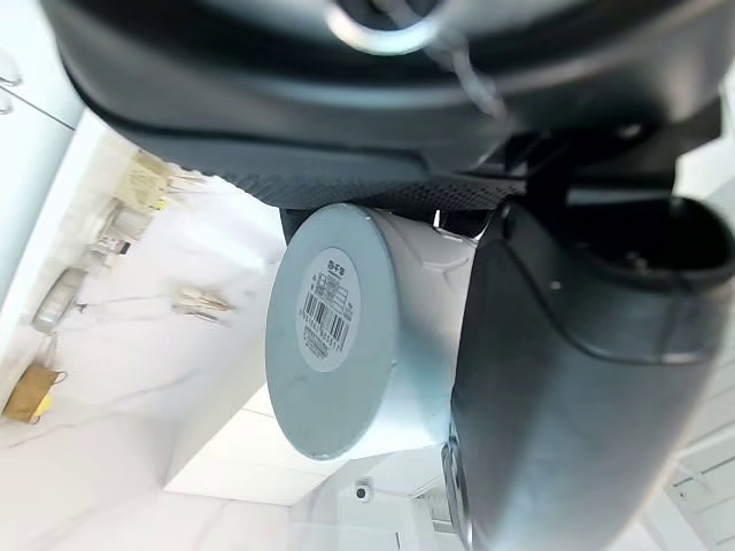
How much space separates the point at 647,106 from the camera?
0.130ft

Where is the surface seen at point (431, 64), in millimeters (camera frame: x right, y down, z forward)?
(6, -27, 40)

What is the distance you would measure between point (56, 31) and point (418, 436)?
87 millimetres

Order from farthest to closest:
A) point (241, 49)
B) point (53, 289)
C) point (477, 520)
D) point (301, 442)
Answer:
point (53, 289), point (301, 442), point (477, 520), point (241, 49)

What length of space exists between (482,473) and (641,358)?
0.03 meters

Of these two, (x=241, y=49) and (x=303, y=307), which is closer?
(x=241, y=49)

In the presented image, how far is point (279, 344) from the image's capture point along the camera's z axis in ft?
0.35

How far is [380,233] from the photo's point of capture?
0.248ft

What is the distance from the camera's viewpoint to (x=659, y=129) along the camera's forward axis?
0.139 feet

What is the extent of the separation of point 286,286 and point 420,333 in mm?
51

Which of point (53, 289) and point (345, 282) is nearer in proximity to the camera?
point (345, 282)

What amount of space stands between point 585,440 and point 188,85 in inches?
2.70

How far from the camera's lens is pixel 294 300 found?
0.10m

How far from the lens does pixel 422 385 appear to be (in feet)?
0.24

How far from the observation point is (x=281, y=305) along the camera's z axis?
0.11 meters

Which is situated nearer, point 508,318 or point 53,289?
point 508,318

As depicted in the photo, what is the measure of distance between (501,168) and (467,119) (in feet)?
0.04

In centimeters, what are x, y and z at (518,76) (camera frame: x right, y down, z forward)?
(1.5, -2.4, 3.9)

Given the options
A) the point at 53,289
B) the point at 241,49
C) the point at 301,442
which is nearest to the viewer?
the point at 241,49

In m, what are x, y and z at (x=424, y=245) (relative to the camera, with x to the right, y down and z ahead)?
(0.010, -0.011, 0.081)

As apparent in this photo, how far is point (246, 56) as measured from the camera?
4.0 cm

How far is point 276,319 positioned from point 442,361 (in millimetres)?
58

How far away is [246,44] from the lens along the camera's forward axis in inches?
1.59
